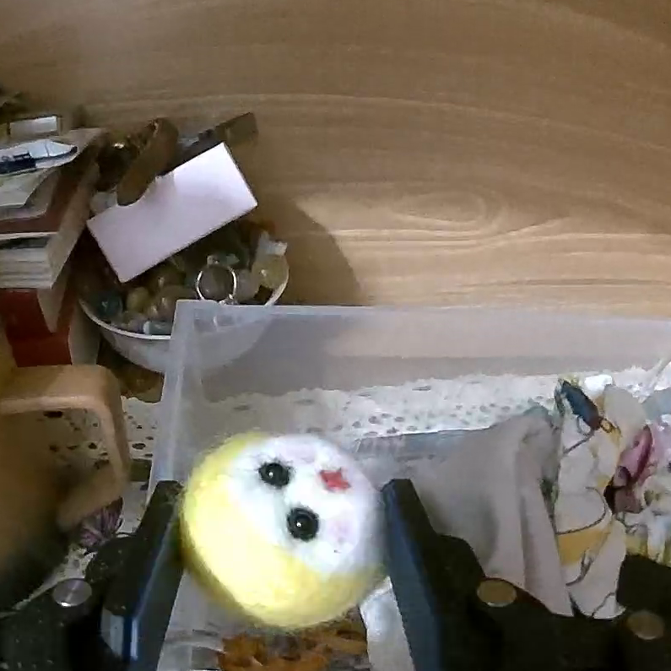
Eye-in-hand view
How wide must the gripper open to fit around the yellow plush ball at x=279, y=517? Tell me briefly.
The breadth of the yellow plush ball at x=279, y=517 is about 1.6 inches.

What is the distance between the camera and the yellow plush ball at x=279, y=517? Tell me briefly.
The distance from the camera to the yellow plush ball at x=279, y=517 is 3.8 inches.

